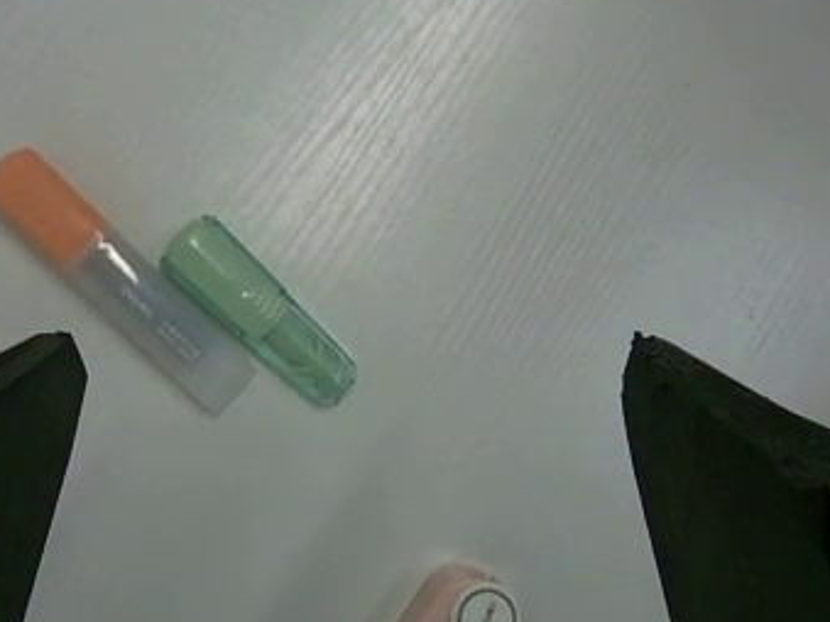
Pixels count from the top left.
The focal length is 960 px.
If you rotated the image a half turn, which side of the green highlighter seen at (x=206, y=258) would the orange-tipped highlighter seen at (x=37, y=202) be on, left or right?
right
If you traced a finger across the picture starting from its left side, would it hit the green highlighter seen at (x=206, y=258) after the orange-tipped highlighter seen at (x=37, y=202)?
yes
